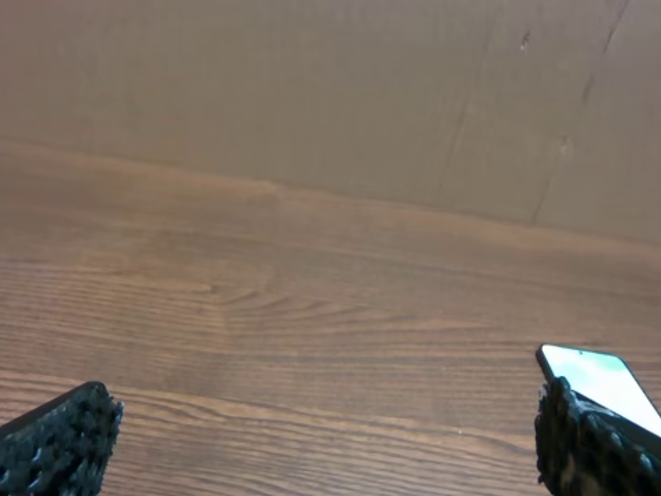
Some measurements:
How far away from the viewer does the point at (512, 361) sit?
37.4 centimeters
I need to know which is nearer the camera, the point at (574, 251) or the point at (4, 327).
the point at (4, 327)
Let me know the depth of the point at (244, 22).
52.3 centimeters
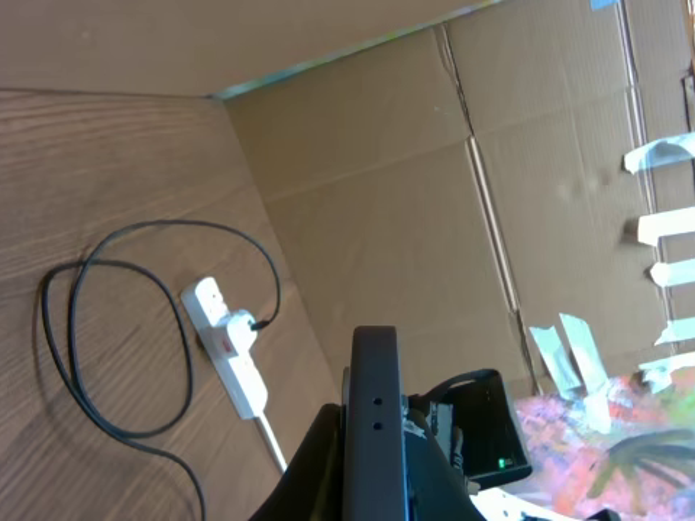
How far away from the viewer does the point at (18, 404) sit?
37.8 centimeters
I need to know which is nearer the camera, the point at (80, 48) or the point at (236, 225).
the point at (80, 48)
Let me know the depth of the point at (461, 97).
86.9 centimeters
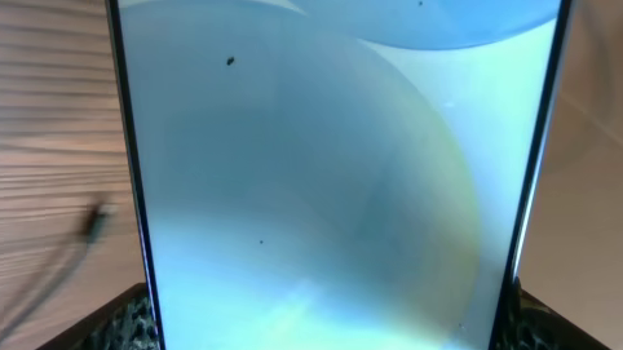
How far away from the viewer does the point at (566, 125) sit?
75.3 centimeters
I need to know which is nearer the camera, the point at (423, 31) or the point at (147, 319).
the point at (423, 31)
Let me know the depth of the point at (42, 103).
17.9 centimeters
